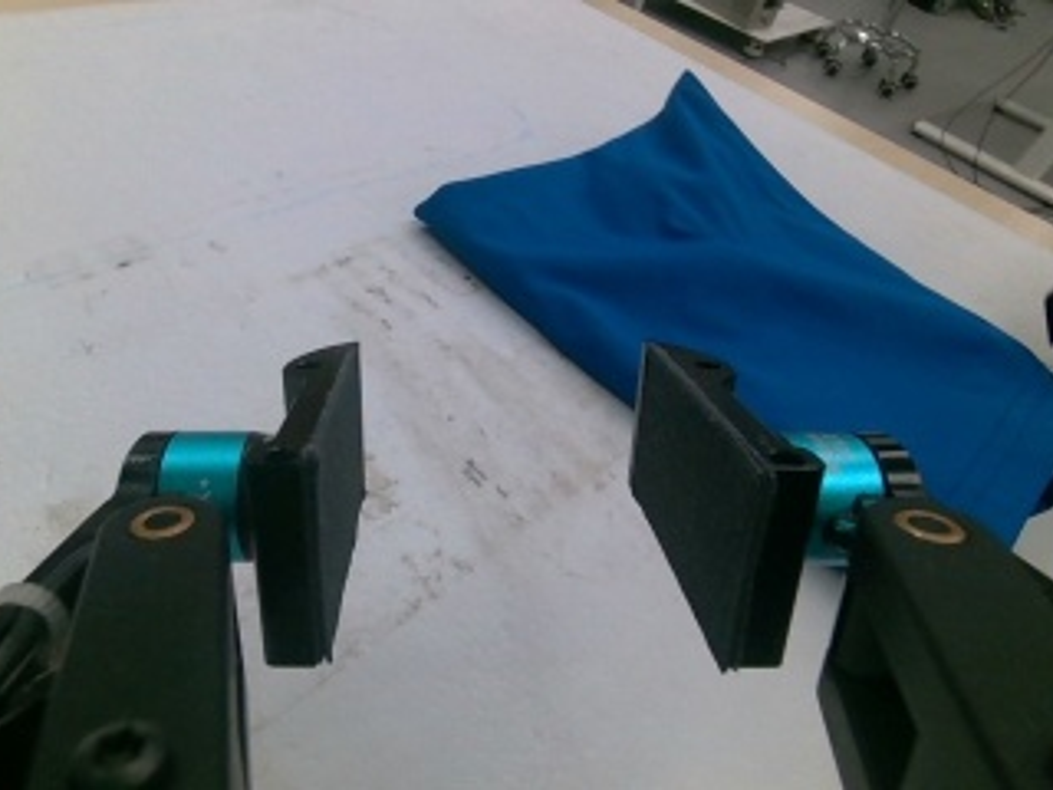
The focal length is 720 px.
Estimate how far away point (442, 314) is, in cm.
25.7
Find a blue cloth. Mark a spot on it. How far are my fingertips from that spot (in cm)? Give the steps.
Where the fingertips would meet: at (501, 407), depth ≈ 11.2 cm
Blue cloth: at (649, 238), depth ≈ 31.4 cm
Forward = object depth − fingertip depth = 31.4 − 11.2 = 20.2 cm
Right of the fingertips ≈ 8.3 cm
Down from the fingertips ≈ -7.1 cm
Distance = √(forward² + right² + down²) = √(20.2² + 8.3² + (-7.1)²) = 23.0 cm
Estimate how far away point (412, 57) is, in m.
0.412
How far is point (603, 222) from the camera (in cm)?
31.2
